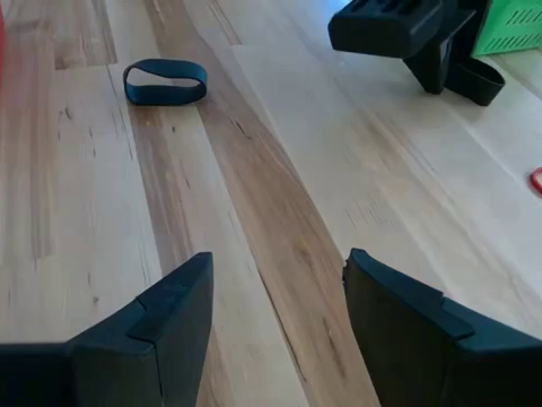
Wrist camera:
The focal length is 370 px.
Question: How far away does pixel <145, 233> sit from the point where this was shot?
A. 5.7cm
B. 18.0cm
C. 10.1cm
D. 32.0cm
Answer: B

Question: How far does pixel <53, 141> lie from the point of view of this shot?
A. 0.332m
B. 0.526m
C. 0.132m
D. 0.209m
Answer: D

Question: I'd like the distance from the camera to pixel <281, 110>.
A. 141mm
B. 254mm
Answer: B

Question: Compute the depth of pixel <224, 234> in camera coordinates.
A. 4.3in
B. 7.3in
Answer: B

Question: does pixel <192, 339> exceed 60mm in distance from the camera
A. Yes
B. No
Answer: A

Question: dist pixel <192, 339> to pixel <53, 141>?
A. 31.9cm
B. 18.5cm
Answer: B

